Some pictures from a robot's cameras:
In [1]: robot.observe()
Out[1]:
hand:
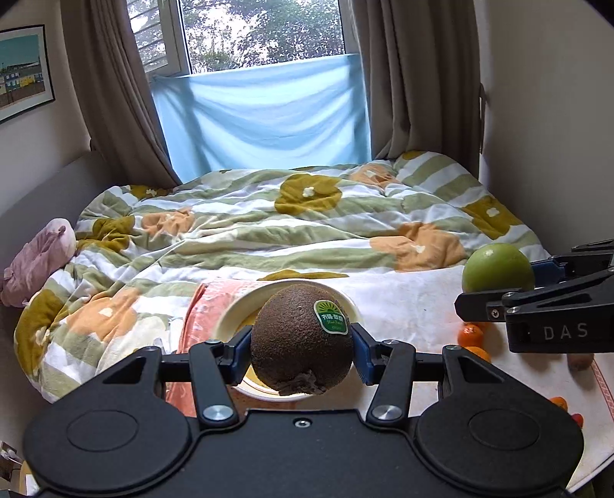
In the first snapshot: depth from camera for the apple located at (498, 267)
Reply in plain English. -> Looking through the camera, the apple located at (498, 267) is about 14.2 cm away.
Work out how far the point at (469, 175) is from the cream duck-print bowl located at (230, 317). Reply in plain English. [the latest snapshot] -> As the crow flies, the point at (469, 175) to the cream duck-print bowl located at (230, 317) is 109.6 cm.
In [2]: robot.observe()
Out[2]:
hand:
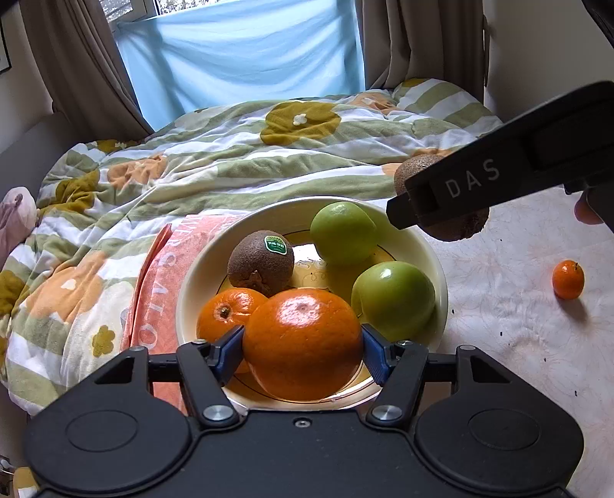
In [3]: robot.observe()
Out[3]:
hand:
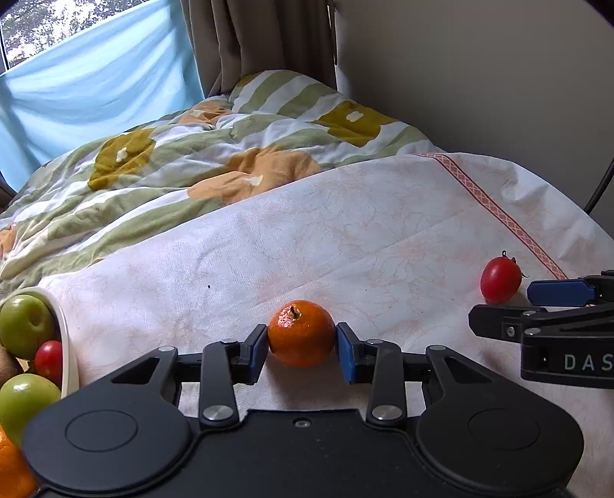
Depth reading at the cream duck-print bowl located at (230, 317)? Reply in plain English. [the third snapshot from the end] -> The range from the camera to the cream duck-print bowl located at (230, 317) is 39.7 cm.
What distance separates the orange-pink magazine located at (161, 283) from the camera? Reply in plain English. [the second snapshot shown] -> Relative to the camera, the orange-pink magazine located at (161, 283) sits at a depth of 25.8 cm.
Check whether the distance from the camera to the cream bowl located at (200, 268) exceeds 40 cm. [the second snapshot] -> No
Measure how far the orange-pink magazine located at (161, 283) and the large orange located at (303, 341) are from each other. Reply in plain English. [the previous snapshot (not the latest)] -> The estimated distance from the large orange located at (303, 341) to the orange-pink magazine located at (161, 283) is 20.1 cm.
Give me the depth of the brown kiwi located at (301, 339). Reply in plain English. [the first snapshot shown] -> In camera coordinates, the brown kiwi located at (301, 339) has a depth of 11.5 cm.
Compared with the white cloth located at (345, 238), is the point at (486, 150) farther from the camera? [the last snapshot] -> Yes
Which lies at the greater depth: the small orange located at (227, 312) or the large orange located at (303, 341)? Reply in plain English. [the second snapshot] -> Out of the small orange located at (227, 312) and the large orange located at (303, 341), the one further from the camera is the small orange.
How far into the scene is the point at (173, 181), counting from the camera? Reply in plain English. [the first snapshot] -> The point at (173, 181) has a depth from the camera of 145.7 cm.
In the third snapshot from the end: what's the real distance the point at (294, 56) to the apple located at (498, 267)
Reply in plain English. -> A straight line from the point at (294, 56) to the apple located at (498, 267) would be 153.3 cm long.
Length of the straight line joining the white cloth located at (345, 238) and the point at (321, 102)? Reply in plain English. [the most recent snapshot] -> The vector from the white cloth located at (345, 238) to the point at (321, 102) has a length of 77.1 cm.
